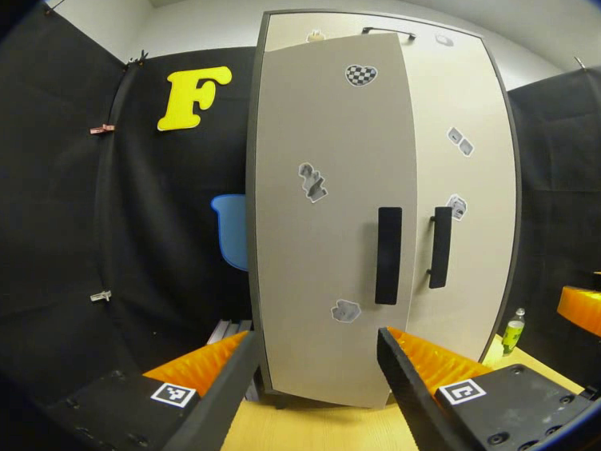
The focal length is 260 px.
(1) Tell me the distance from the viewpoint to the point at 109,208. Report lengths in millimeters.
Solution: About 794 mm.
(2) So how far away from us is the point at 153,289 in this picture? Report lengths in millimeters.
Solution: 889 mm from the camera.
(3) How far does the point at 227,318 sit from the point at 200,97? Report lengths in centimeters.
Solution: Straight line: 100.7 cm.
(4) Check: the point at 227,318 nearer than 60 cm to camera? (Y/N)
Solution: N
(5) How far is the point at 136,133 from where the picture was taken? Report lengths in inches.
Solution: Approximately 31.6 in.
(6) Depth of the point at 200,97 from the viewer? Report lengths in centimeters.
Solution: Around 84.4 cm.
